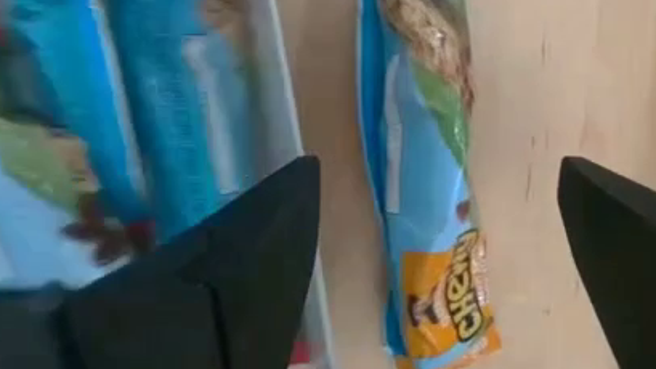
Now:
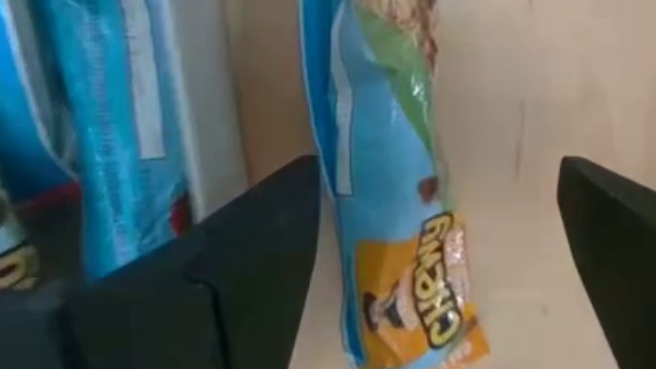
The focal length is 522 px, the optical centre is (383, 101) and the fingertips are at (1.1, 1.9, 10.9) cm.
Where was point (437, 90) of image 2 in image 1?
[473, 132]
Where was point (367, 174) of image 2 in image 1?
[413, 196]
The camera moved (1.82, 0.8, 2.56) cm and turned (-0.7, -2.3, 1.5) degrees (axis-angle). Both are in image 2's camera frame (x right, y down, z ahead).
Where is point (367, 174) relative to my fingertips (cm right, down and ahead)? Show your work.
Match in image 1: (413, 196)
Lens distortion: small
Without the rotation = (413, 196) rotated by (0.7, 2.3, -1.5) degrees = (436, 189)
Shift in x = 436 - 367 = 69 px
Pixels from centre = 436 - 383 = 53 px
Depth = (focal length * move right - pixels from centre * move ahead) / shift = (522 * 1.82 - 53 * 2.56) / 69 = (950.04 - 135.68) / 69 = 814.36 / 69 = 11.8 cm
Right of the camera = (x - centre x) * depth / focal length = (367 - 383) * 11.8 / 522 = -0.4 cm
Down from the camera = (y - centre y) * depth / focal length = (174 - 101) * 11.8 / 522 = 1.7 cm
From the fingertips = (right, down, depth) - fingertips = (-0.4, 1.7, 11.8) - (1.1, 1.9, 10.9) = (-1.5, -0.2, 0.9) cm
Between the fingers? maybe
